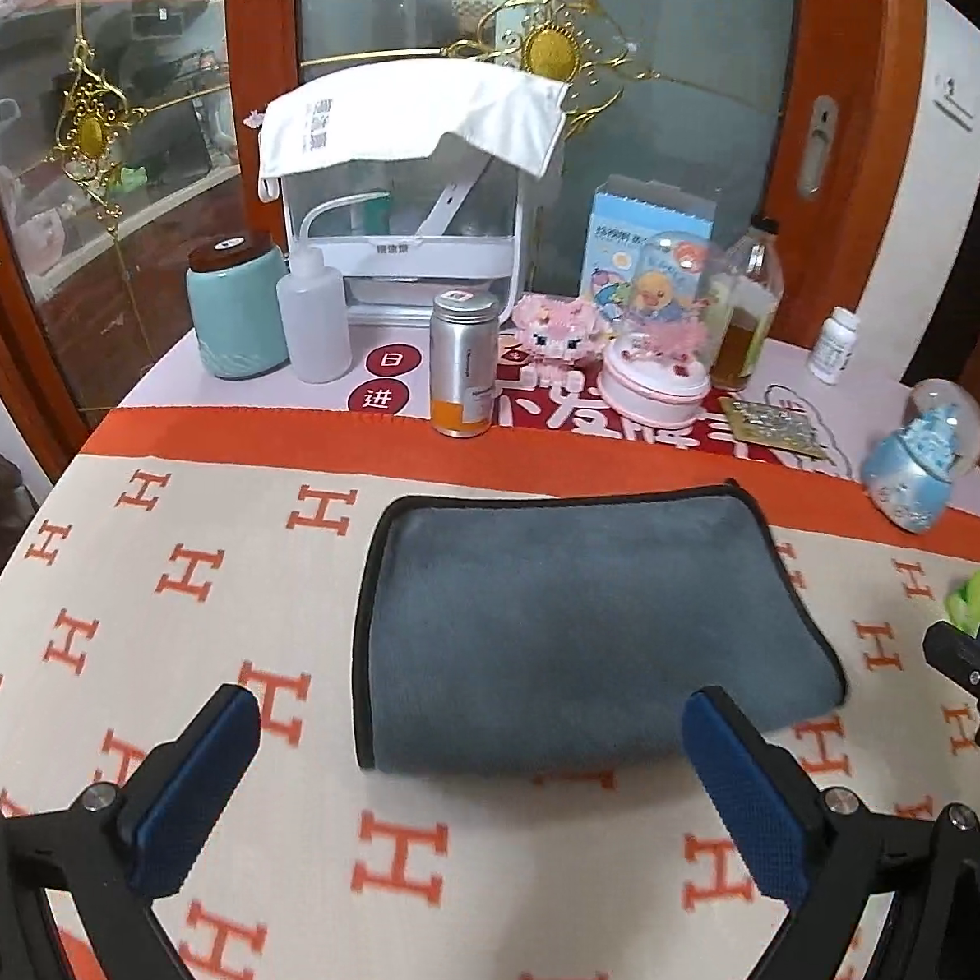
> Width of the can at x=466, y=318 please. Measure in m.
The can at x=466, y=318: about 0.05m.
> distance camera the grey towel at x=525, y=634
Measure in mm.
The camera is 291mm from the grey towel at x=525, y=634.
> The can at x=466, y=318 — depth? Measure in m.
Approximately 0.34m.
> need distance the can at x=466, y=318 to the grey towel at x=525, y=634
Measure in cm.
I get 22cm.
